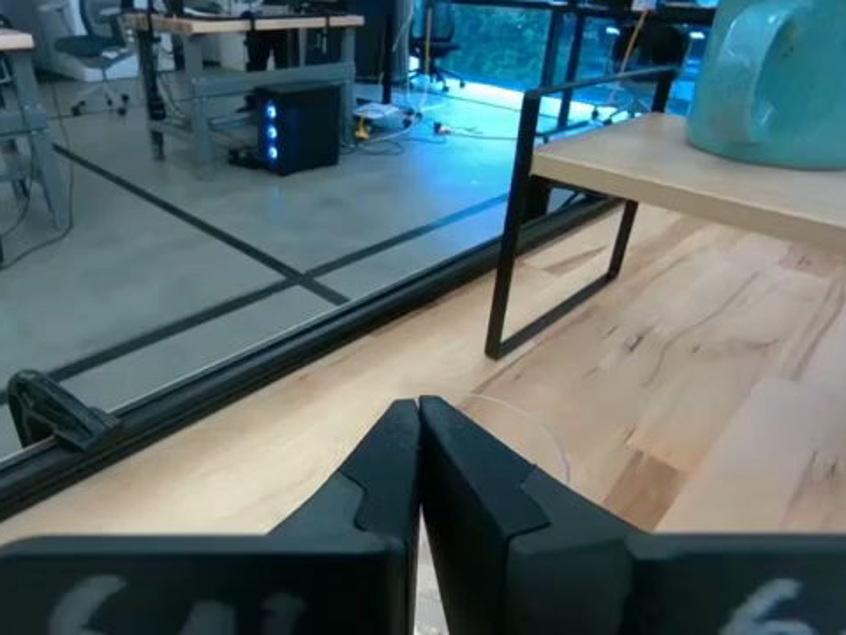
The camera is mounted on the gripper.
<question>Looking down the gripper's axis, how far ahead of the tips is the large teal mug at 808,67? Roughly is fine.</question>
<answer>roughly 20 cm</answer>
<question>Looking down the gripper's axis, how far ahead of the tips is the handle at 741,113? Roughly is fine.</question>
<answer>roughly 21 cm</answer>
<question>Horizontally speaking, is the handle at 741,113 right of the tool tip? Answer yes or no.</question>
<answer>yes</answer>
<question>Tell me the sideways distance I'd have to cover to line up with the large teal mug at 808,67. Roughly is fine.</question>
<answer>21 cm to the right</answer>
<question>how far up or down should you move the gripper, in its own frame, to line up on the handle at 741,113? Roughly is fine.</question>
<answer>6 cm up</answer>
